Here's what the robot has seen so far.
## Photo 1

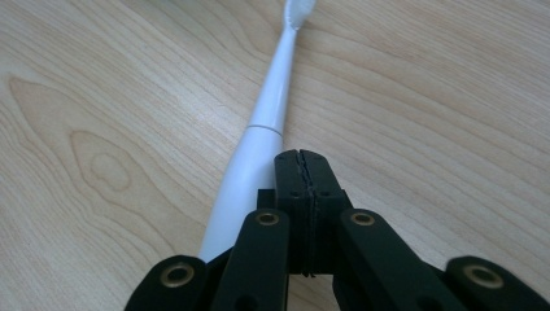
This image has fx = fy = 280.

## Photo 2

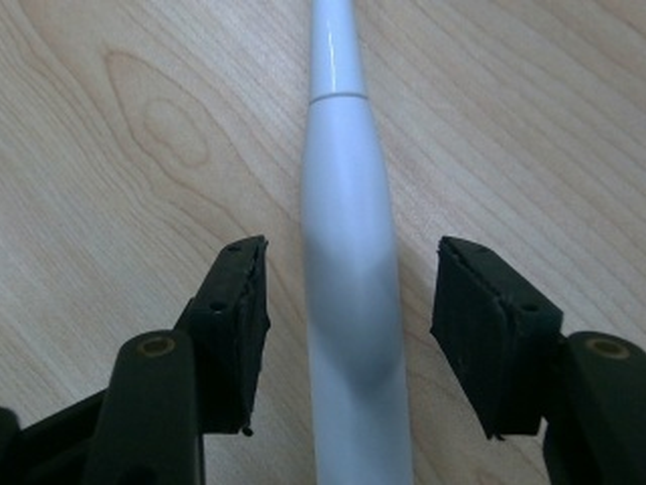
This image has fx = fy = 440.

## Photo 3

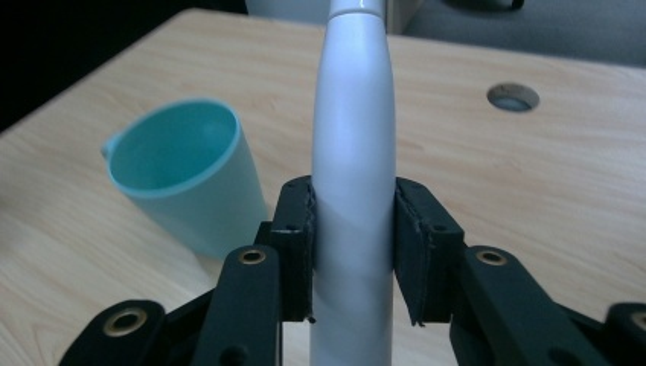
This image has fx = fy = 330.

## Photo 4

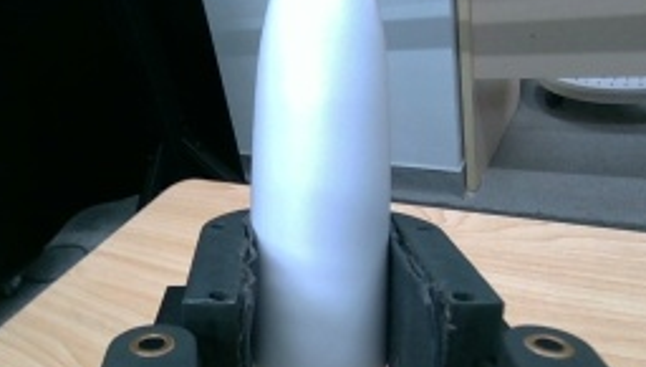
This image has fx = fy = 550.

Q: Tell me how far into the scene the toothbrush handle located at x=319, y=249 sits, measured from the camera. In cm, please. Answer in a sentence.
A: Measured from the camera, the toothbrush handle located at x=319, y=249 is 9.0 centimetres away.
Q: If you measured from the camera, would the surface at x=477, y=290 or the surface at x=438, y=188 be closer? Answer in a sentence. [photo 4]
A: Weighing the surface at x=477, y=290 against the surface at x=438, y=188 for camera distance, the nearer is the surface at x=477, y=290.
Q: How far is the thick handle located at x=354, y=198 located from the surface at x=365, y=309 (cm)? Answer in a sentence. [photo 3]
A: In the real scene, the thick handle located at x=354, y=198 and the surface at x=365, y=309 are separated by 3.1 centimetres, point to point.
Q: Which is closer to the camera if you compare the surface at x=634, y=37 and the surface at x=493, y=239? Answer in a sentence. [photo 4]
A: Comparing how far the surface at x=634, y=37 and the surface at x=493, y=239 are from the camera, the nearer is the surface at x=493, y=239.
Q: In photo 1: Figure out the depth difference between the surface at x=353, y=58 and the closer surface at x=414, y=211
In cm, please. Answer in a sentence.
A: The camera's distance to the surface at x=353, y=58 is greater than its distance to the surface at x=414, y=211 by 2.8 centimetres.
